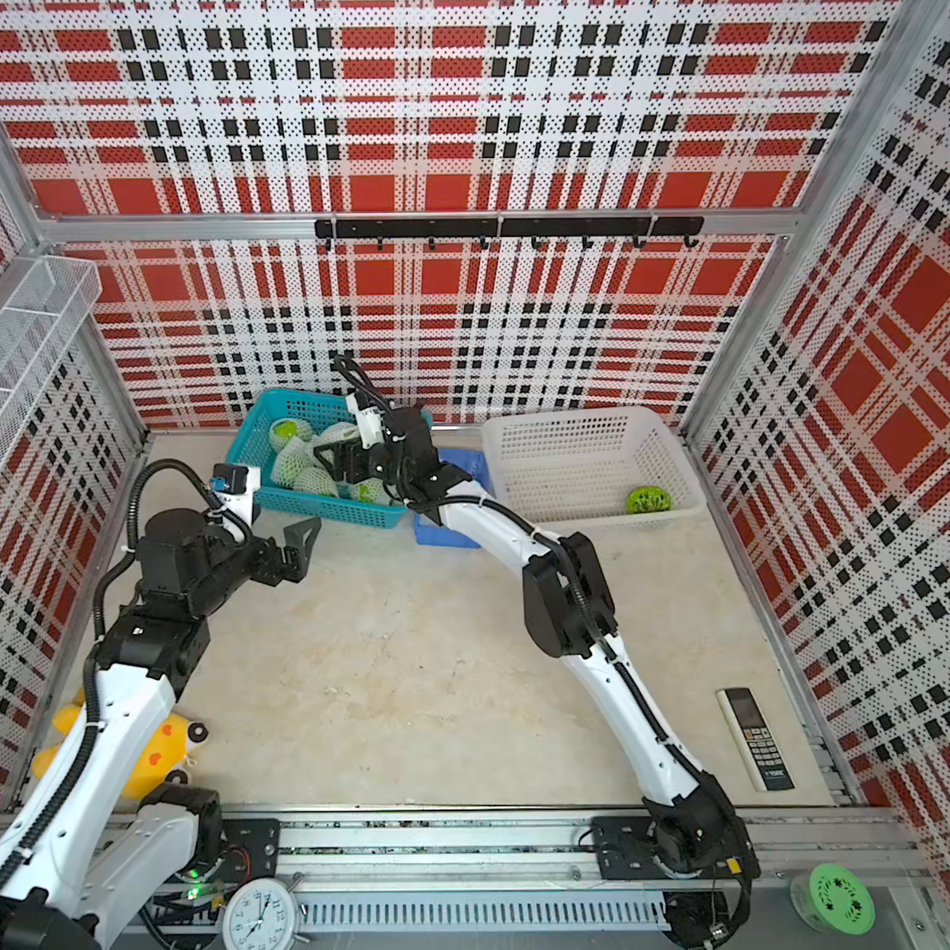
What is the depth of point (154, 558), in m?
0.547
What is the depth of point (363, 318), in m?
1.081
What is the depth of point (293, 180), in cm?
87.5
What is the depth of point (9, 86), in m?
0.781
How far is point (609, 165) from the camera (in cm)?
86.3
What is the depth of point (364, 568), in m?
1.034
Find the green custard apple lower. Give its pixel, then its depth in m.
(641, 499), 1.030 m
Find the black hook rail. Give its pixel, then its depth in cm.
(334, 228), 89.7 cm
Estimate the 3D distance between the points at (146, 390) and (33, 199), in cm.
39.4
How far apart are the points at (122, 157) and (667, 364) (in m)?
1.011
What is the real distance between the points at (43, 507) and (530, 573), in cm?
78.7
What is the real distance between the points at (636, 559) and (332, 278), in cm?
72.1
